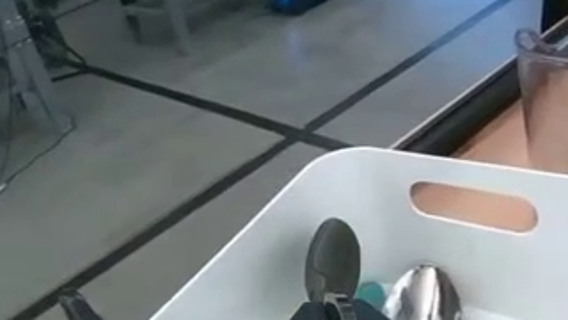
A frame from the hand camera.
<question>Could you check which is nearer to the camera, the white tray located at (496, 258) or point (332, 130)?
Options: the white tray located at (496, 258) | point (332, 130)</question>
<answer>the white tray located at (496, 258)</answer>
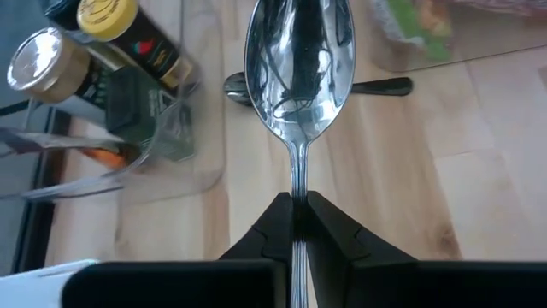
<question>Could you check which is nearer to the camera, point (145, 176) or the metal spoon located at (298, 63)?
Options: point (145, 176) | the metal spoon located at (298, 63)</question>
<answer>the metal spoon located at (298, 63)</answer>
